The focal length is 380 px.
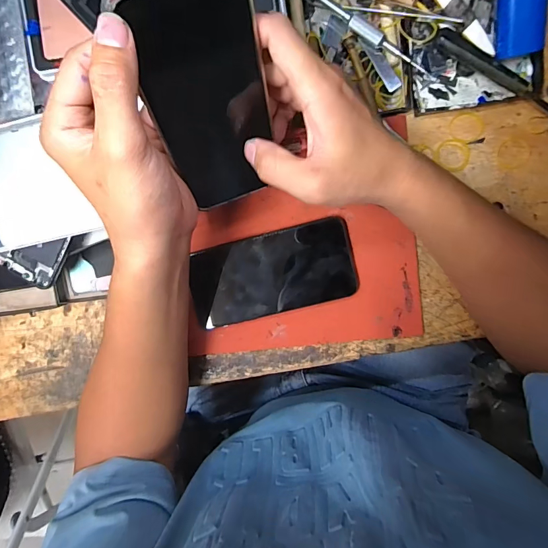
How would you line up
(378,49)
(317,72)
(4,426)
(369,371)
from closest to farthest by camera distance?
(317,72), (378,49), (369,371), (4,426)

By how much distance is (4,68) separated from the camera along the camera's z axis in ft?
0.978

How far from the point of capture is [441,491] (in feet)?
0.825

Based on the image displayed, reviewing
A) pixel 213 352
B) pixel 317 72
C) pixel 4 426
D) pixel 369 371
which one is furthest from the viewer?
pixel 4 426

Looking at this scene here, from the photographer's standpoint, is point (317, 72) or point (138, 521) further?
point (138, 521)

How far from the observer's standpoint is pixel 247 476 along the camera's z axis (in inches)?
13.98

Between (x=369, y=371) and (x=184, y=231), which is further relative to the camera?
(x=369, y=371)

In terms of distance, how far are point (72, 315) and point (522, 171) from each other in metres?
0.455

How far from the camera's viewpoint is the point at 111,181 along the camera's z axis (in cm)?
20.6

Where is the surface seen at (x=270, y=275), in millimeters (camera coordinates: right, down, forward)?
(-3, 2, 353)

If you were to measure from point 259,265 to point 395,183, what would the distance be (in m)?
0.146

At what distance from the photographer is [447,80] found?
33.2cm

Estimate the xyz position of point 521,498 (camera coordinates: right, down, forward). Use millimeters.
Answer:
(154, 139, 234)

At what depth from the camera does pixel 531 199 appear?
33.7cm

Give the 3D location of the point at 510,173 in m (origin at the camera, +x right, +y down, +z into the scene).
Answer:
(0.211, -0.089, 0.336)

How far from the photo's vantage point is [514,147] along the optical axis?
334mm

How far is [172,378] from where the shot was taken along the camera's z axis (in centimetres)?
32.2

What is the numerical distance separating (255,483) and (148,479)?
93 millimetres

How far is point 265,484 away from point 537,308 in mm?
265

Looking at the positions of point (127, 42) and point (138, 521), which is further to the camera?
point (138, 521)

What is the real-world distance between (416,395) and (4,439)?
2.474 feet

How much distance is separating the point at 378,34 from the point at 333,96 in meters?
0.140

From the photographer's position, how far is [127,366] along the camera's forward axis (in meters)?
0.296
